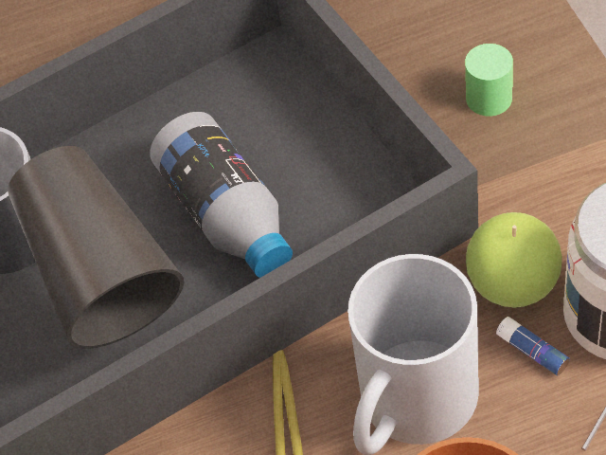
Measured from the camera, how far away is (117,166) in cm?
112.2

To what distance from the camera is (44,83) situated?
108.6cm

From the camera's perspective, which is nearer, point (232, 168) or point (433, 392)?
point (433, 392)

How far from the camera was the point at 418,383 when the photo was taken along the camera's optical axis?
90.5 cm

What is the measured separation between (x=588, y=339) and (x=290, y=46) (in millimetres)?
346

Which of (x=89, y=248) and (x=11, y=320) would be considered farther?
(x=11, y=320)

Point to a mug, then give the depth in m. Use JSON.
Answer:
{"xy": [413, 327], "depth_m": 0.996}

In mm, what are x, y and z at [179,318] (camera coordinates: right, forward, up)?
(-85, 1041, -63)

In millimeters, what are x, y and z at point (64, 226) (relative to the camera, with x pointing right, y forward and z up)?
(-149, 945, 1)

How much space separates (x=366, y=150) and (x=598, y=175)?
16.8 cm

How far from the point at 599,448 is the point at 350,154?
28.8cm

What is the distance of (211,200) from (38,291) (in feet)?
0.47

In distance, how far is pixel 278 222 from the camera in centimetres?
104.5

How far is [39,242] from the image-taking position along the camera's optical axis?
955mm

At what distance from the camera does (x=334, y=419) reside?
989 mm

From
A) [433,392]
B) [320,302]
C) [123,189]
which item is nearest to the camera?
[433,392]

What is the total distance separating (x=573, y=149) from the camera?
1.09 m

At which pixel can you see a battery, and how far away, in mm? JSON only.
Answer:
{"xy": [532, 346], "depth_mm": 989}

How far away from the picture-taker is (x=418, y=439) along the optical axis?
38.06 inches
